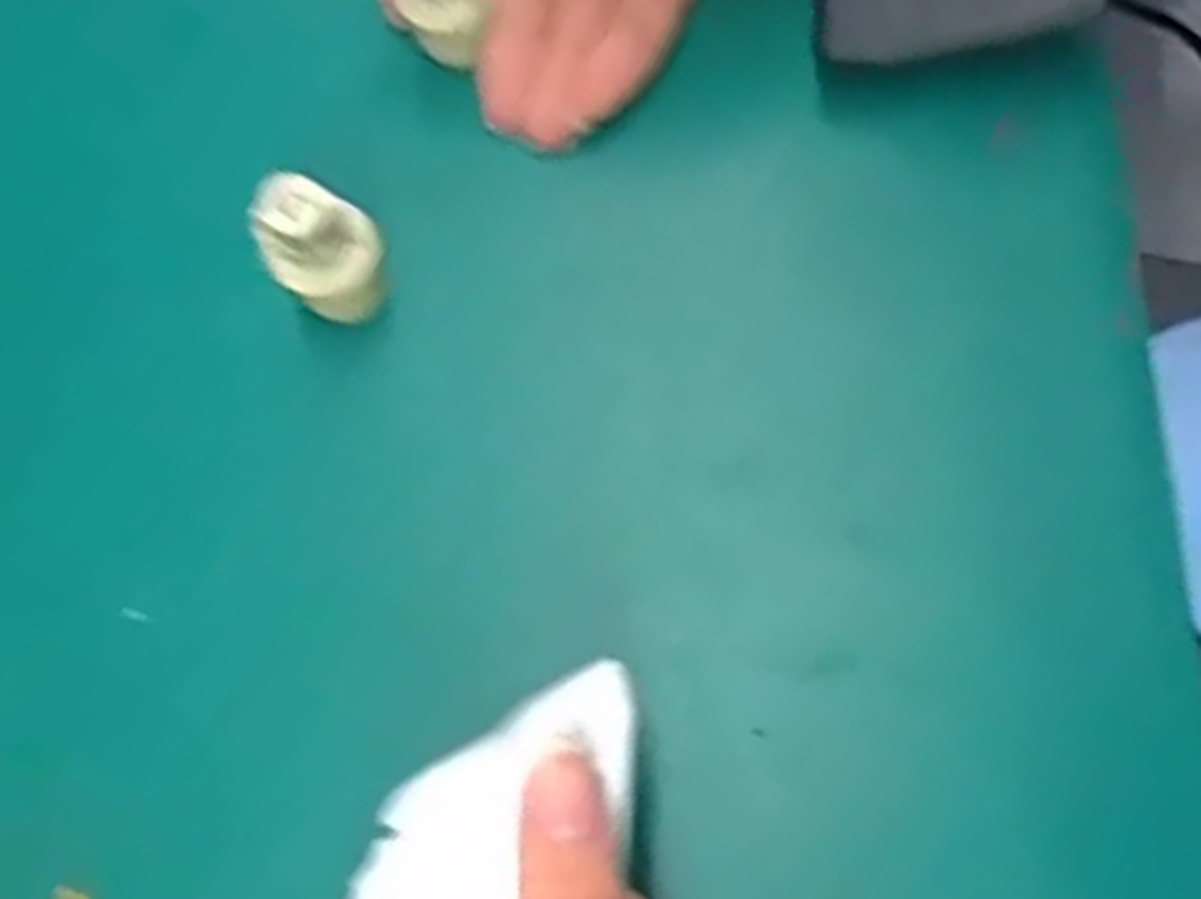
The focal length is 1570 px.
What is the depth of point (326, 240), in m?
0.35
